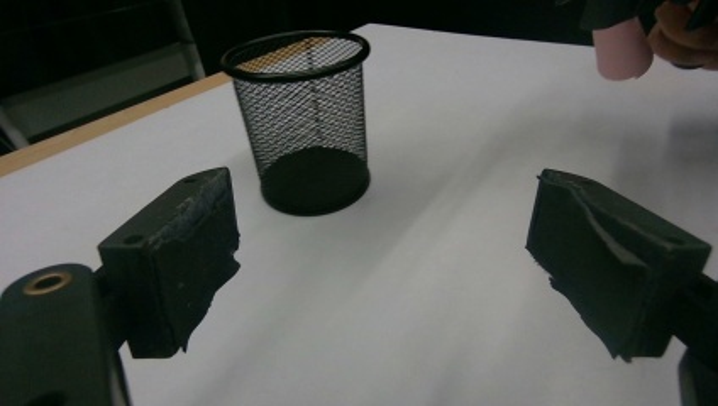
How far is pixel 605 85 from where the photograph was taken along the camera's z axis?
1.290 feet

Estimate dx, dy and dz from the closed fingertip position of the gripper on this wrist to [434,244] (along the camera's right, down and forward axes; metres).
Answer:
(0.037, 0.018, 0.113)

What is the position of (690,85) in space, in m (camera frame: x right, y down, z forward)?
(0.346, -0.123, 0.381)

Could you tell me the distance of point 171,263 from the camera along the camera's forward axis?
0.072 meters

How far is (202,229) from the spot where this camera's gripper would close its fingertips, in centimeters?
5.4

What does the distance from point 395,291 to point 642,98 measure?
1.130ft

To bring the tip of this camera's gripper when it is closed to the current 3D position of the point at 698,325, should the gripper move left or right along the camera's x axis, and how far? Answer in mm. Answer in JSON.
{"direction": "right", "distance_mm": 47}

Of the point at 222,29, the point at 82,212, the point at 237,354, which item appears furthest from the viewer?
the point at 222,29

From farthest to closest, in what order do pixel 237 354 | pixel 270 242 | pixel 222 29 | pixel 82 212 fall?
pixel 222 29, pixel 82 212, pixel 270 242, pixel 237 354

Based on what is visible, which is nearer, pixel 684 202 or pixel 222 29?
pixel 684 202

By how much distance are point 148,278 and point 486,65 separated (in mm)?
475

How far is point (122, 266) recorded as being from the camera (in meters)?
0.066

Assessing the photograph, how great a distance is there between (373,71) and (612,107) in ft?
0.869

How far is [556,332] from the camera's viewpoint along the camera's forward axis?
17.5cm

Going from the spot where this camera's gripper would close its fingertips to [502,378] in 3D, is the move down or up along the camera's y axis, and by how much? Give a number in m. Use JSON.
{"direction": "down", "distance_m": 0.069}

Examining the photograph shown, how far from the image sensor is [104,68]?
1.482 metres

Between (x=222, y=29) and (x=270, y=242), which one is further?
(x=222, y=29)

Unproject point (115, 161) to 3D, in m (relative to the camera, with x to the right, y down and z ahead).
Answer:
(-0.222, -0.038, 0.334)

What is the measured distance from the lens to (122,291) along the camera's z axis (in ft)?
0.222

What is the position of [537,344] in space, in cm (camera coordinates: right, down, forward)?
(8.4, 6.6, 17.1)

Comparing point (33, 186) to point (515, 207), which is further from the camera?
point (33, 186)

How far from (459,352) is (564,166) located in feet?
0.610

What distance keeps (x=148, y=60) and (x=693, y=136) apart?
6.065ft

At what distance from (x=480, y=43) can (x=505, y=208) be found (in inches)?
14.67

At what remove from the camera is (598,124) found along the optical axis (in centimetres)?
33.0

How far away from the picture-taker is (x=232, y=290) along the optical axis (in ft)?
0.682

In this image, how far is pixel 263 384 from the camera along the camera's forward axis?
6.46 inches
